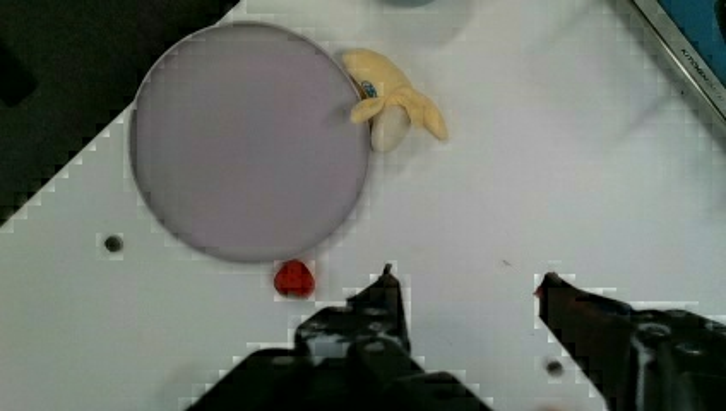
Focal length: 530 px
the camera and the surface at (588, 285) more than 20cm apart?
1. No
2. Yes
2
